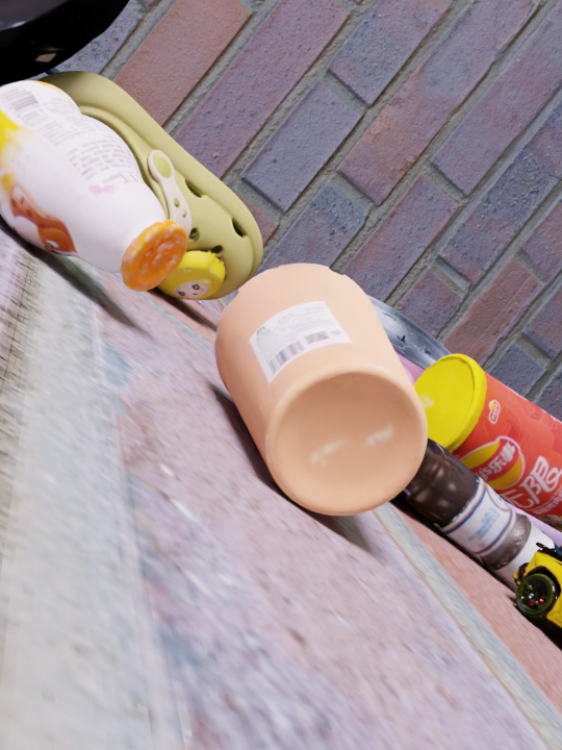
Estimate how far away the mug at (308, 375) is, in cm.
38.9
